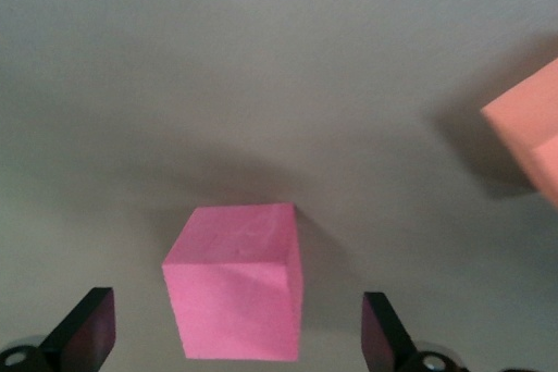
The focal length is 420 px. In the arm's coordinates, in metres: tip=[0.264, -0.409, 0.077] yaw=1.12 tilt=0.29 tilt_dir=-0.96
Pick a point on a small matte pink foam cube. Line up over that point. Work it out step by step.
Small matte pink foam cube: at (232, 268)
Going straight down, the gripper lands at: (249, 276)
Gap right in the picture ≈ -0.008 m
Gap up in the picture ≈ 0.004 m
Picture right, in the arm's axes = (cos(yaw), sin(yaw)) = (cos(1.12), sin(1.12)) = (0.436, 0.900)
Picture up, in the arm's axes = (-sin(yaw), cos(yaw)) = (-0.900, 0.436)
Move = gap right × picture right + gap up × picture up = -0.008 × (0.436, 0.900) + 0.004 × (-0.900, 0.436) = (-0.007, -0.005) m
New position = tip + move = (0.264, -0.409) + (-0.007, -0.005) = (0.257, -0.414) m
Distance to move = √((-0.007)² + (-0.005)²) = 0.009 m
Lined up to begin with (within 0.02 m)? 0.009 < 0.02, so yes
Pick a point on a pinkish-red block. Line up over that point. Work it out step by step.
Pinkish-red block: at (553, 119)
Going straight down, the gripper lands at: (249, 276)
Gap right in the picture ≈ 0.119 m
Gap up in the picture ≈ 0.070 m
Picture right, in the arm's axes = (cos(yaw), sin(yaw)) = (cos(1.12), sin(1.12)) = (0.436, 0.900)
Picture up, in the arm's axes = (-sin(yaw), cos(yaw)) = (-0.900, 0.436)
Move = gap right × picture right + gap up × picture up = 0.119 × (0.436, 0.900) + 0.070 × (-0.900, 0.436) = (-0.011, 0.138) m
New position = tip + move = (0.264, -0.409) + (-0.011, 0.138) = (0.253, -0.271) m
Distance to move = √((-0.011)² + 0.138²) = 0.138 m
Lined up to begin with (within 0.02 m)? 0.138 ≥ 0.02, so no
